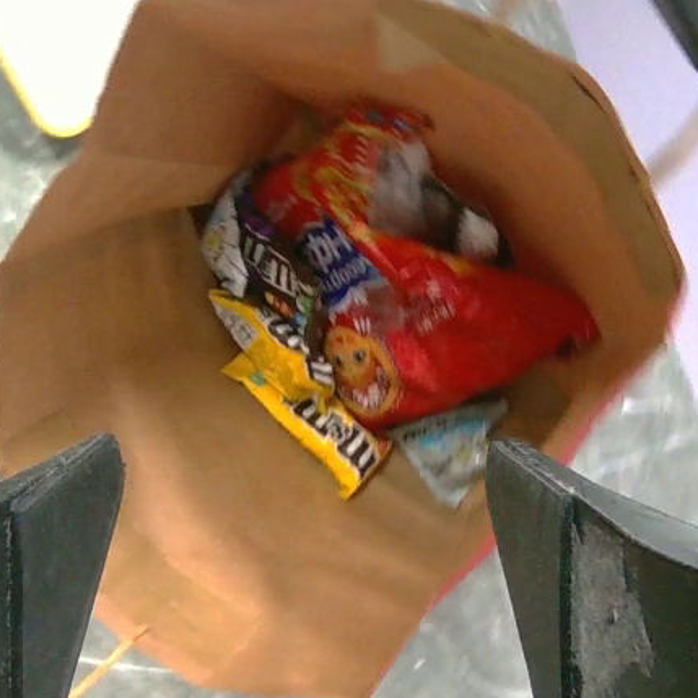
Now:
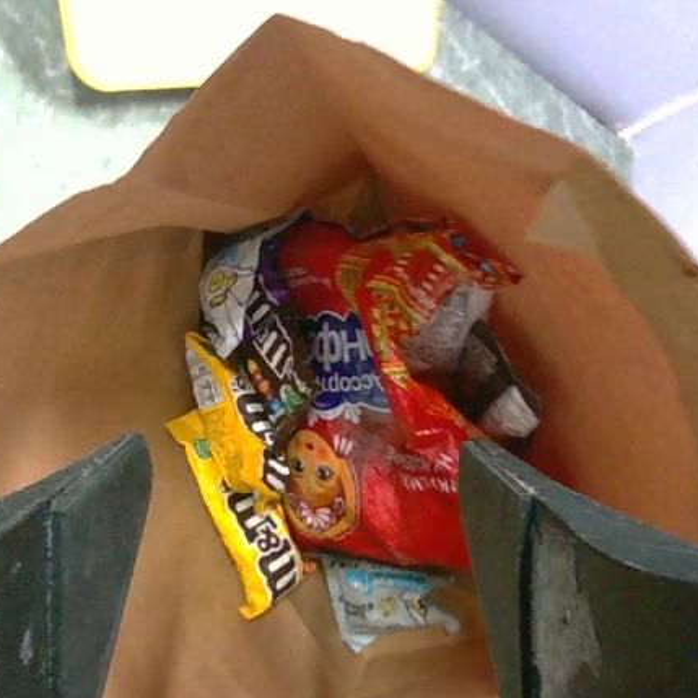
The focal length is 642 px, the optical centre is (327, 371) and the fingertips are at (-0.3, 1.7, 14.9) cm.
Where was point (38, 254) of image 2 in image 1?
[53, 246]
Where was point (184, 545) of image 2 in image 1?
[271, 455]
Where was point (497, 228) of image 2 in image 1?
[378, 83]
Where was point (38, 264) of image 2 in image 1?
[58, 256]
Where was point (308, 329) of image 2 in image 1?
[300, 247]
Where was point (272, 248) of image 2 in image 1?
[248, 200]
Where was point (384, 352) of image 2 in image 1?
[348, 224]
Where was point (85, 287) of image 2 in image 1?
[106, 273]
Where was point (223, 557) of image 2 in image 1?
[307, 456]
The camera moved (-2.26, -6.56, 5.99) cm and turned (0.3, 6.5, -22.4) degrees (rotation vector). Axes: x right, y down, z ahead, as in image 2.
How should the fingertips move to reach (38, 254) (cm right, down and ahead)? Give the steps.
Same point in image 1: (53, 246)
Lens distortion: small
Without the rotation = (53, 246) rotated by (-0.3, -6.5, 22.4) degrees = (38, 129)
Disparity in y = 129 - 254 = -125 px
Pixels from centre = 129 - 371 = -242 px
Depth = (focal length × move down - pixels from centre × move ahead) / disparity = (642 × (-6.56) - (-242) × 5.99) / (-125) = (-4211.52 - (-1449.58)) / (-125) = -2761.94 / (-125) = 22.1 cm
Right of the camera ≈ -10.1 cm
Down from the camera ≈ -4.0 cm
Offset = (right, down, depth) - fingertips = (-10.1, -4.0, 22.1) - (-0.3, 1.7, 14.9) = (-9.8, -5.7, 7.2) cm
If I closed now, would that point be between the fingertips? no
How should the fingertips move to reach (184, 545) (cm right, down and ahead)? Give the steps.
Same point in image 1: (271, 455)
Lens distortion: small
Without the rotation = (271, 455) rotated by (-0.3, -6.5, 22.4) degrees = (169, 417)
Disparity in y = 417 - 545 = -128 px
Pixels from centre = 417 - 371 = 46 px
Depth = (focal length × move down - pixels from centre × move ahead) / disparity = (642 × (-6.56) - 46 × 5.99) / (-128) = (-4211.52 - 275.54) / (-128) = -4487.06 / (-128) = 35.1 cm
Right of the camera = (x - centre x) × depth / focal length = (184 - 327) × 35.1 / 642 = -7.8 cm
Down from the camera = (y - centre y) × depth / focal length = (545 - 371) × 35.1 / 642 = 9.5 cm
Offset = (right, down, depth) - fingertips = (-7.8, 9.5, 35.1) - (-0.3, 1.7, 14.9) = (-7.5, 7.8, 20.2) cm
If I closed now, would that point be between the fingertips? no
